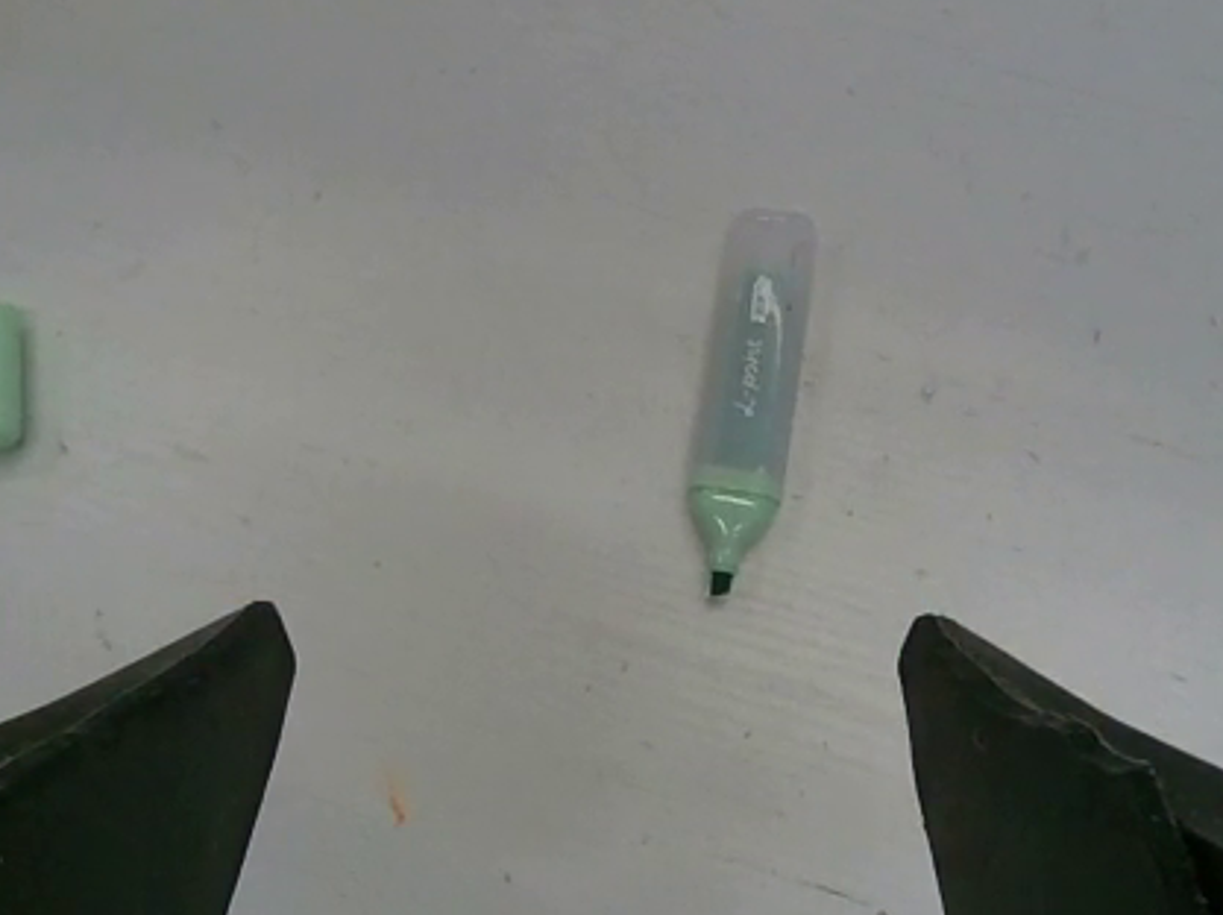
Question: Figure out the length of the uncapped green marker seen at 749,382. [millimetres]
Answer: Roughly 104 mm.

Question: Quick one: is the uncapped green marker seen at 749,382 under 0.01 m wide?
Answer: No.

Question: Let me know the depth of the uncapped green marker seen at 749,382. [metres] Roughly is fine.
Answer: Roughly 0.29 m.

